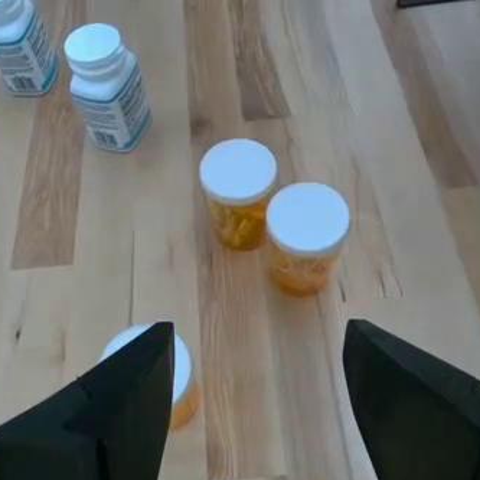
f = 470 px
With x increasing toward the image's left edge, which of the white bottle at 105,85 or the white cap at 237,167 has the larger x?

The white bottle.

If this photo were flipped horizontally, left to right, would the white bottle at 105,85 be on the right or left side of the white cap at 237,167?

Right.

Rotate this image 180 degrees: would the white bottle at 105,85 then appear lower than the white cap at 237,167?

Yes.

In standard image coordinates, where y grows downward, which of the white cap at 237,167 or the white bottle at 105,85 has the larger y value?

The white cap.

